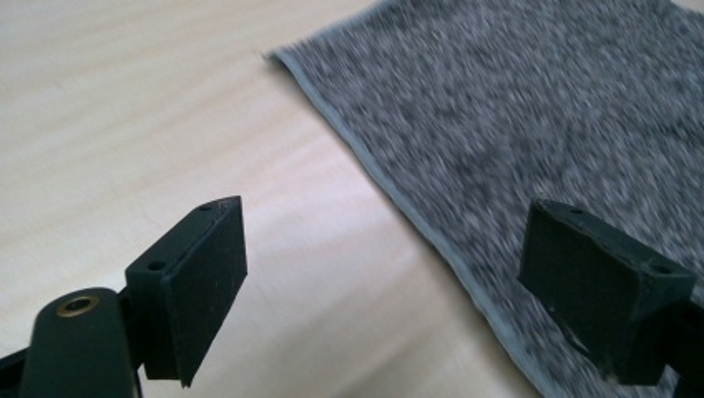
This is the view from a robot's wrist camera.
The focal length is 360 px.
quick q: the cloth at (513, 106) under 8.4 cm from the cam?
Nope
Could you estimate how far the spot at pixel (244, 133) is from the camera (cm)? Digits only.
17
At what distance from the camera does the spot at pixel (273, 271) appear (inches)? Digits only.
5
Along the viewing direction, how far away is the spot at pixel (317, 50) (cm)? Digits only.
20
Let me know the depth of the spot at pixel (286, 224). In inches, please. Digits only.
6
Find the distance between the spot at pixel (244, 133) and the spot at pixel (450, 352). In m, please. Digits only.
0.13
